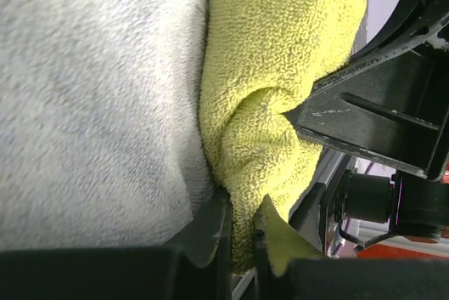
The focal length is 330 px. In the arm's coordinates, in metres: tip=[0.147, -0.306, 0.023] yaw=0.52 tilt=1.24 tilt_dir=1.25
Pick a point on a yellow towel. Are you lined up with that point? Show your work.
Yellow towel: at (286, 16)
Going straight down, the gripper lands at: (215, 194)
Offset right in the picture ≈ -0.004 m
Offset up in the picture ≈ 0.075 m
Picture right, in the arm's axes = (cos(yaw), sin(yaw)) = (cos(0.52), sin(0.52)) = (0.868, 0.497)
Picture up, in the arm's axes = (-sin(yaw), cos(yaw)) = (-0.497, 0.868)
Move = offset right × picture right + offset up × picture up = -0.004 × (0.868, 0.497) + 0.075 × (-0.497, 0.868) = (-0.041, 0.063) m
New position = tip + move = (0.147, -0.306) + (-0.041, 0.063) = (0.106, -0.243) m
Length of the move = √((-0.041)² + 0.063²) = 0.075 m
Lined up (within 0.02 m)? 0.075 ≥ 0.02, so no
